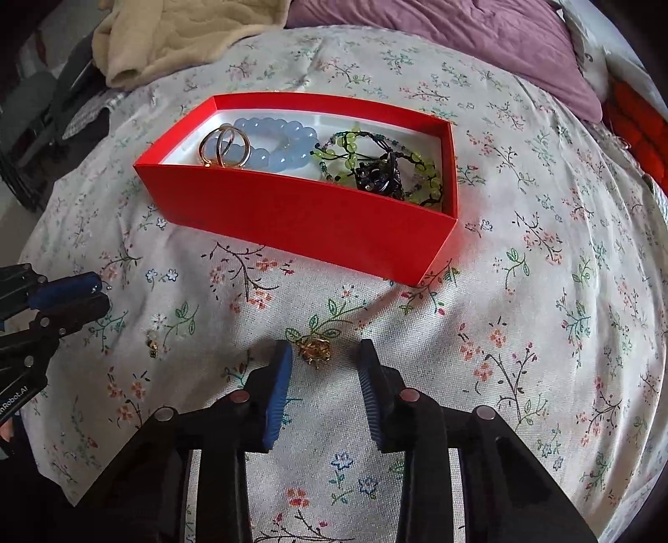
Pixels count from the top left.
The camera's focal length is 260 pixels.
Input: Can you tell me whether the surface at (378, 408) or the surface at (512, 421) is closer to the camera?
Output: the surface at (378, 408)
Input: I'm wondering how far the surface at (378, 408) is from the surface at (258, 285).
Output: ~0.086 m
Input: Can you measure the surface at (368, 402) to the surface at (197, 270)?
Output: ~0.121 m
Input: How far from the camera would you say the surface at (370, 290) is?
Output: ~0.137 m
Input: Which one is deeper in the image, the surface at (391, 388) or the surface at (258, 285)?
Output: the surface at (258, 285)
